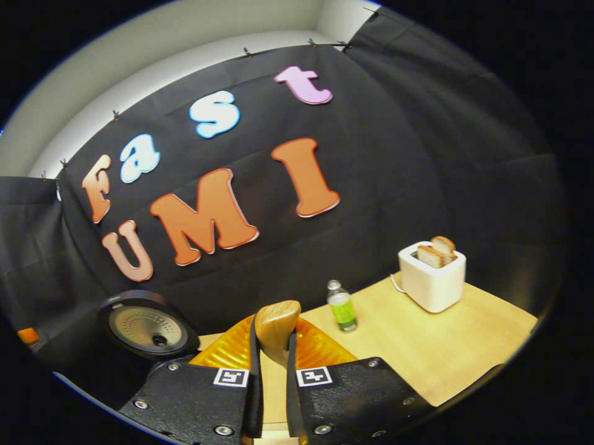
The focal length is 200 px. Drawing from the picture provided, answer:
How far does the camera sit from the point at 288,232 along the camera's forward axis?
0.697m

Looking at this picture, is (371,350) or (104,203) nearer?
(371,350)

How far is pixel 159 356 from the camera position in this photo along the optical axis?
29.2 centimetres

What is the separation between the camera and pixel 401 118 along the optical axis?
668 millimetres

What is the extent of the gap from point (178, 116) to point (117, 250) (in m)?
0.771

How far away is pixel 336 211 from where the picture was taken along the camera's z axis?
27.62 inches

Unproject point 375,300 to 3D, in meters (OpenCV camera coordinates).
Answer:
(0.291, 0.306, 0.616)

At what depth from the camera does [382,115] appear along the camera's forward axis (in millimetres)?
665

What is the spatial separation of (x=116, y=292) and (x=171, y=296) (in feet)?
1.401

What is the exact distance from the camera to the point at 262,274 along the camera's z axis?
2.312ft

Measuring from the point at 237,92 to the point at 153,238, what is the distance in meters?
0.776

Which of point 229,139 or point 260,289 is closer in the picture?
point 229,139

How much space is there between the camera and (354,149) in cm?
67.9

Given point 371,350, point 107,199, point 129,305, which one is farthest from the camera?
point 107,199

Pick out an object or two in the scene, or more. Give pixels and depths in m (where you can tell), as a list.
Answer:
- wooden spoon (276,327): 0.103 m
- white toaster (431,275): 0.392 m
- green bottle (342,306): 0.468 m
- tabletop (429,346)

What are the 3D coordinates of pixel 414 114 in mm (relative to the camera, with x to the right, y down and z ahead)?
(551, -540, 637)

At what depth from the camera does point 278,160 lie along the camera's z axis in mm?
666

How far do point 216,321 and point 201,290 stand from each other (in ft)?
0.616
